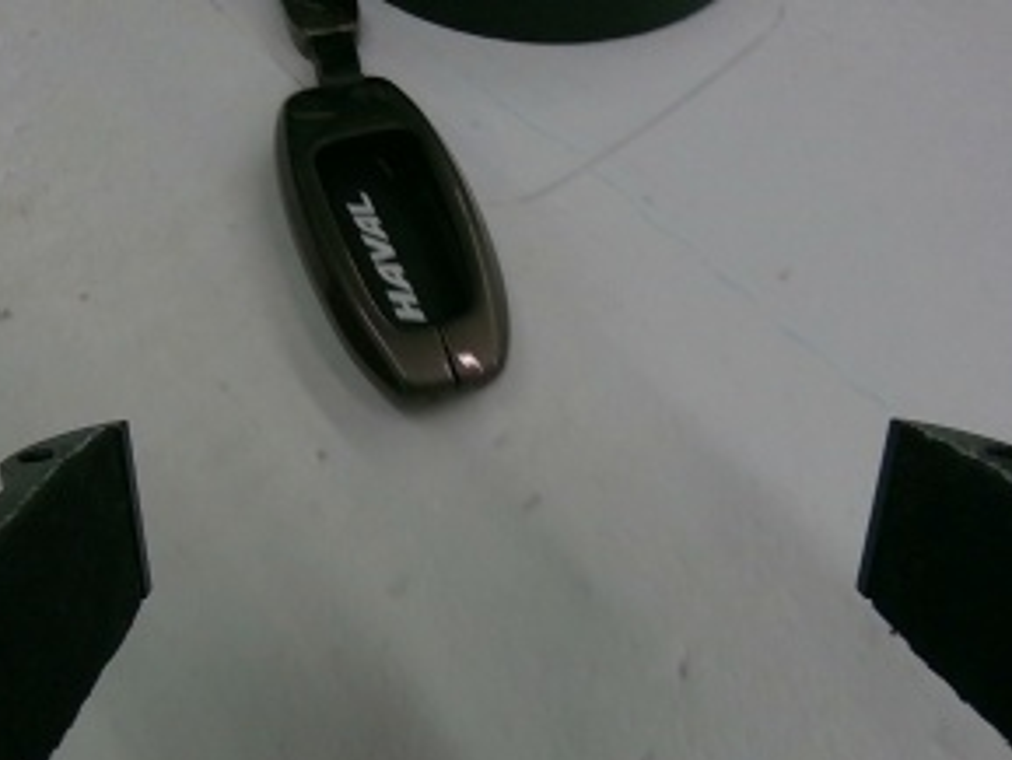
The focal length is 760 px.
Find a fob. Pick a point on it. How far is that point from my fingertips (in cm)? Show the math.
Where the fingertips would meet: pixel (479, 463), depth ≈ 11.2 cm
Fob: pixel (379, 208), depth ≈ 16.7 cm
Forward = object depth - fingertip depth = 16.7 - 11.2 = 5.5 cm
Right of the fingertips ≈ -1.7 cm
Down from the fingertips ≈ -5.3 cm
Distance = sqrt(forward^2 + right^2 + down^2) = sqrt(5.5^2 + (-1.7)^2 + (-5.3)^2) = 7.8 cm
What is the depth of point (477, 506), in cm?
15.4
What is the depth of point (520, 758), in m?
0.14
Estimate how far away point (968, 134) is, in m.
0.20
